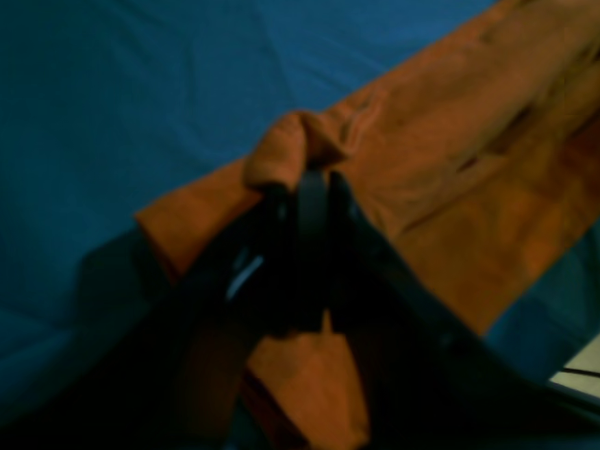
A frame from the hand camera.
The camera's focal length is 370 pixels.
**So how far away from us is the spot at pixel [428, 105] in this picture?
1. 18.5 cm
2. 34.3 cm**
1

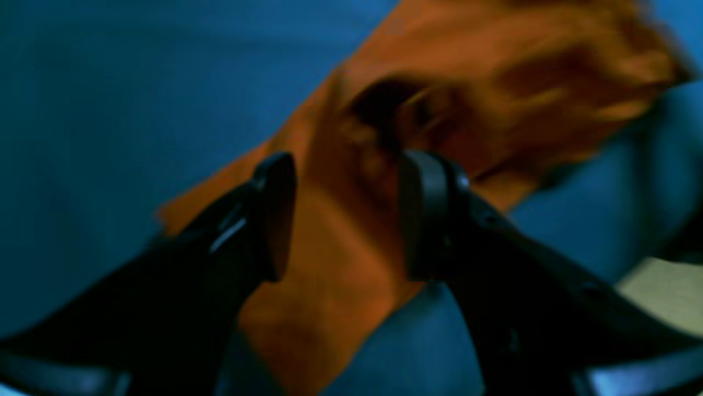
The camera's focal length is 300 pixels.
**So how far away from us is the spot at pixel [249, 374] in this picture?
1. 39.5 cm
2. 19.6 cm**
2

